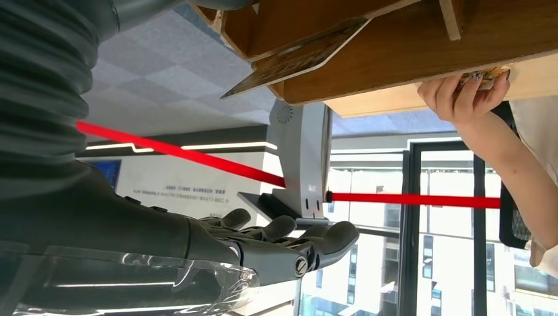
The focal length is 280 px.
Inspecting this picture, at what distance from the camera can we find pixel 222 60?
194.9 cm

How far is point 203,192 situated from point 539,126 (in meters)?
3.42

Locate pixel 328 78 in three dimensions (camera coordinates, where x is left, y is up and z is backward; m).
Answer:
(-0.028, 0.047, -0.160)

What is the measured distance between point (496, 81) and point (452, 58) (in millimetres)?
337

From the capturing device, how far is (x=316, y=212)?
128.0 cm

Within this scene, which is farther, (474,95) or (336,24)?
(474,95)

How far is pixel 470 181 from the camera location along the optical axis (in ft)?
8.86

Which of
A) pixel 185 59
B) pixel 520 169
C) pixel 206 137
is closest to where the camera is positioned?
pixel 520 169

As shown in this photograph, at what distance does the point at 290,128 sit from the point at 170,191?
3209 mm

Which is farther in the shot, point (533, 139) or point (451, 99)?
point (533, 139)

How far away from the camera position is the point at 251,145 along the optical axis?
3.33 m

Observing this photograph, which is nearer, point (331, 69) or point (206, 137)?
point (331, 69)

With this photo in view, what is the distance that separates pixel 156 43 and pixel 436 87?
1.87m

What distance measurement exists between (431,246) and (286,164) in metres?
2.32

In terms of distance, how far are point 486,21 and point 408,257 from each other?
10.321ft

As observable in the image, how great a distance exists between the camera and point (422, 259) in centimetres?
285.4

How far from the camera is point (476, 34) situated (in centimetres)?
11.2

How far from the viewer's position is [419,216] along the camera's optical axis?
2889mm

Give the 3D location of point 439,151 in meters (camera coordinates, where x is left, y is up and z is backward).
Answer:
(-1.634, 0.100, -2.861)

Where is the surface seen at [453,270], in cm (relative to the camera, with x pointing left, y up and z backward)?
(-167.5, -104.2, -269.1)

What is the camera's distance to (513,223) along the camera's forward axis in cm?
84.3

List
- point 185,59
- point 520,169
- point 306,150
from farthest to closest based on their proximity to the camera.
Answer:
point 185,59 → point 306,150 → point 520,169

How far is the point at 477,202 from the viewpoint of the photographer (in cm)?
112.1
